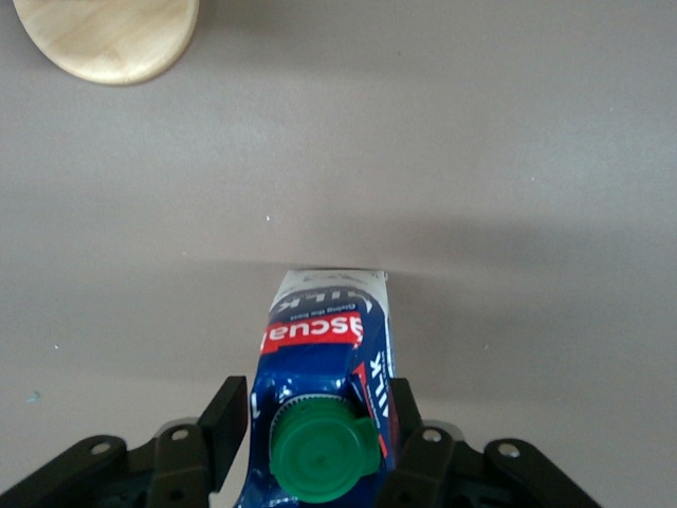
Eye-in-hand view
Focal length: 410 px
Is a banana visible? No
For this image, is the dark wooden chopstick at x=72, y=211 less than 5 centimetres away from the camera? Dark wooden chopstick not found
Can you see the green cap? Yes
